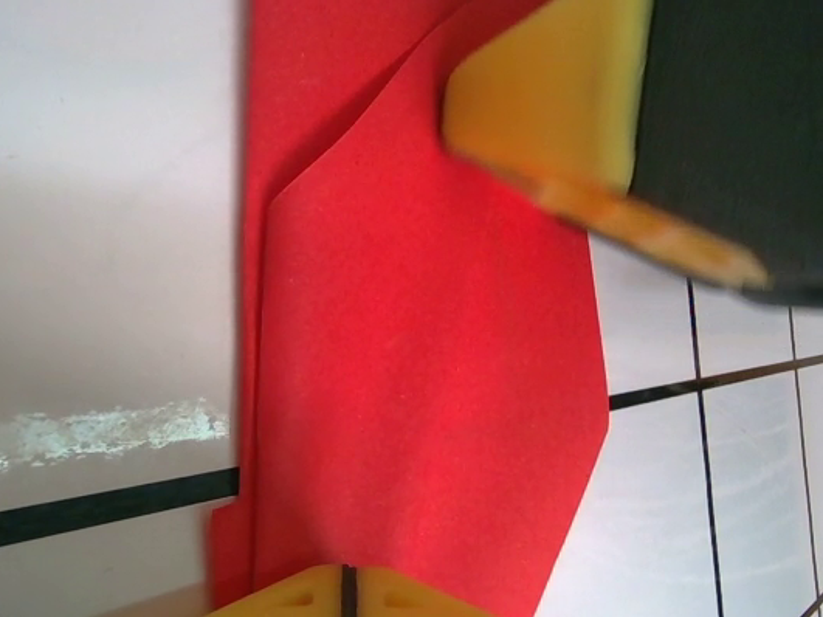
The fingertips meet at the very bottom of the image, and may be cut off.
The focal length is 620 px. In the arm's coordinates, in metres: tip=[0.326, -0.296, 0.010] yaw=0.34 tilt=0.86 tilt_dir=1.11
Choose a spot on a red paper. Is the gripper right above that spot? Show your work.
Red paper: pixel (426, 399)
Spot straight below the gripper: (328, 592)
Error right in the image ≈ 0.021 m
Error up in the image ≈ 0.032 m
Image right, in the arm's axes = (cos(yaw), sin(yaw)) = (cos(0.34), sin(0.34)) = (0.943, 0.333)
Image up, in the arm's axes = (-sin(yaw), cos(yaw)) = (-0.333, 0.943)
Move = error right × image right + error up × image up = 0.021 × (0.943, 0.333) + 0.032 × (-0.333, 0.943) = (0.009, 0.037) m
New position = tip + move = (0.326, -0.296) + (0.009, 0.037) = (0.335, -0.259) m
Distance to move = √(0.009² + 0.037²) = 0.038 m
Lined up (within 0.02 m)? 0.038 ≥ 0.02, so no
